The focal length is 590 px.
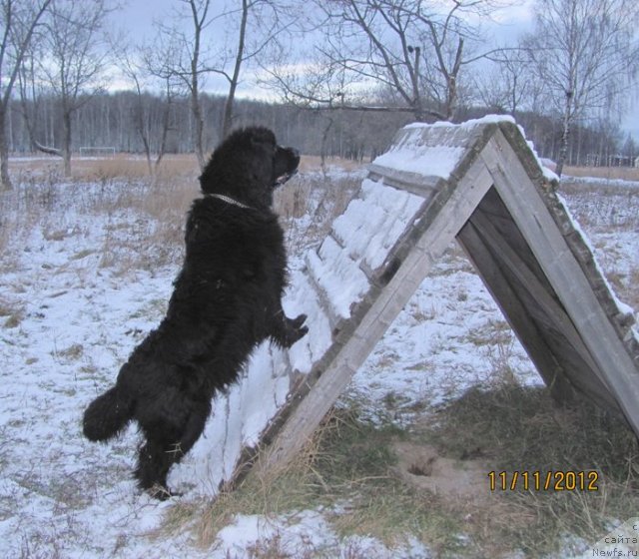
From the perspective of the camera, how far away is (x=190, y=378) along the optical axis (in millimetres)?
2693

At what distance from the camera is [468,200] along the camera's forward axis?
7.81 ft

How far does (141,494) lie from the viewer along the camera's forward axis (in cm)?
278

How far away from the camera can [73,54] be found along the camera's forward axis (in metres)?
21.7

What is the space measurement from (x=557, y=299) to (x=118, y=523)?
221 cm

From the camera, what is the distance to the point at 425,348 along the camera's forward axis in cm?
490

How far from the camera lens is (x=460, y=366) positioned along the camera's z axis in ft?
14.5

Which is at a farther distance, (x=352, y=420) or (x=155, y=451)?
(x=352, y=420)

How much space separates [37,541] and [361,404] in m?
2.02

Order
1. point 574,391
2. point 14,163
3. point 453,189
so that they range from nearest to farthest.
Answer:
point 453,189, point 574,391, point 14,163

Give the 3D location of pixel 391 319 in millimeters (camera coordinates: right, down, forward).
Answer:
(309, 173, 2504)

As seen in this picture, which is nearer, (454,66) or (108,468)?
(108,468)

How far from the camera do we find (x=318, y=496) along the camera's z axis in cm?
262

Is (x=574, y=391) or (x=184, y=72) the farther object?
(x=184, y=72)

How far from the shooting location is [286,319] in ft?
10.3

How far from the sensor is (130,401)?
268cm

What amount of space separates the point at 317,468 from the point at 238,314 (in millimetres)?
828

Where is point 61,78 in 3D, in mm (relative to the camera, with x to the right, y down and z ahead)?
(-9688, -7552, 22000)

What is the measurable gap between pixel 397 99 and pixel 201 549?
12596 millimetres

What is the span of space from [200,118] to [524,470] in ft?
38.3

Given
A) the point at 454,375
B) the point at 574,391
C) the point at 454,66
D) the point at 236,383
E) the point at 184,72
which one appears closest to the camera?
the point at 236,383

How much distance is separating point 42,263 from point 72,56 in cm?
1706

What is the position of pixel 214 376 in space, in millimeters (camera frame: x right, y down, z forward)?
(-495, 458, 2756)
